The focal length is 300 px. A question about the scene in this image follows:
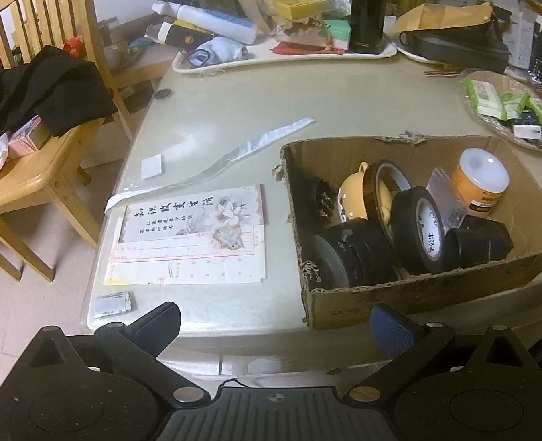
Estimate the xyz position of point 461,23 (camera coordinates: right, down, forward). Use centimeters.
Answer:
(31.5, -33.7, 34.1)

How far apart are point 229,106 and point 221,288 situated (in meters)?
0.280

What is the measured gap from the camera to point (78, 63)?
0.516m

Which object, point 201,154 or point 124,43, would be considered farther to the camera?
point 124,43

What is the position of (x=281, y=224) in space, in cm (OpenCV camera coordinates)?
(1.0, 0.4, 28.4)

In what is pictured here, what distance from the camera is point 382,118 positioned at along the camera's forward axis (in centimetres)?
37.3

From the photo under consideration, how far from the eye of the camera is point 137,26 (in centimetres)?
88.5

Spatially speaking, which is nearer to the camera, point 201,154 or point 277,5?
point 201,154

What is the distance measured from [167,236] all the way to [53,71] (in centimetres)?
57.4

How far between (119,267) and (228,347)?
135 mm

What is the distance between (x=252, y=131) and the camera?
1.219ft

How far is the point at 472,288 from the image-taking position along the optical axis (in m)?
0.183

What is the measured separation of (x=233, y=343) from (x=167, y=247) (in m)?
0.113

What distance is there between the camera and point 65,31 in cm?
53.8

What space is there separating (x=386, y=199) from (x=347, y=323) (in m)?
0.099

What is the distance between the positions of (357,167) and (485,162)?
0.129m

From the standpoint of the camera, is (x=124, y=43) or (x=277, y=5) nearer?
(x=277, y=5)

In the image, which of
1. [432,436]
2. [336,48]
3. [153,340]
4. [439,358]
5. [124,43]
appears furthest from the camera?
[124,43]

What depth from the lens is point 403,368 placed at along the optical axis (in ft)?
0.219

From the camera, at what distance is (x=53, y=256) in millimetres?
825

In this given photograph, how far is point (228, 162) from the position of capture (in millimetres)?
337

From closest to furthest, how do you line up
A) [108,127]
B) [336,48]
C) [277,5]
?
1. [277,5]
2. [336,48]
3. [108,127]

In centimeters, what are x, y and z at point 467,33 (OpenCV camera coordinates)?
(36.2, -35.7, 38.5)
